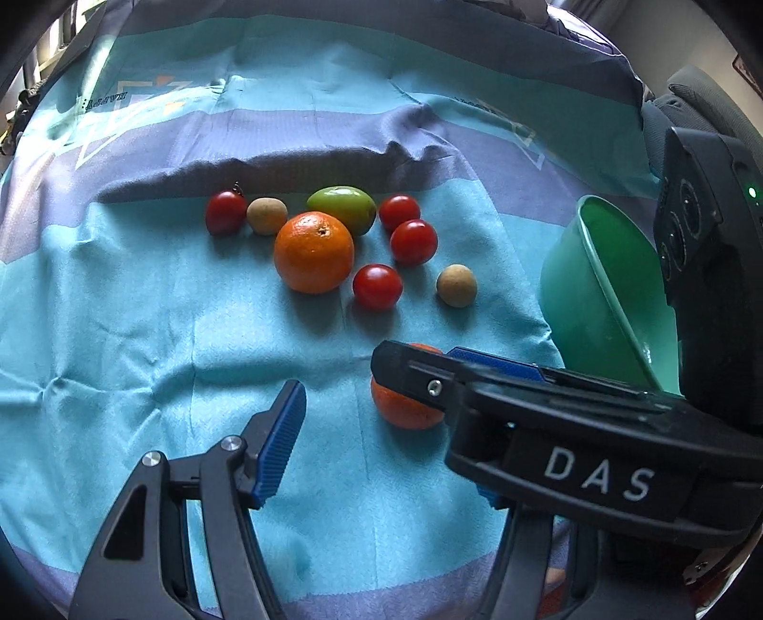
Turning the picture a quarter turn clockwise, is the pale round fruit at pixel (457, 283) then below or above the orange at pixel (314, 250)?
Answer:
Below.
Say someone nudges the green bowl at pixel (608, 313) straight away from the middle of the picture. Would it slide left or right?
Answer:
Right.
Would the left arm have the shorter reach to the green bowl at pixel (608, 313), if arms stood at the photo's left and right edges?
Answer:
No.
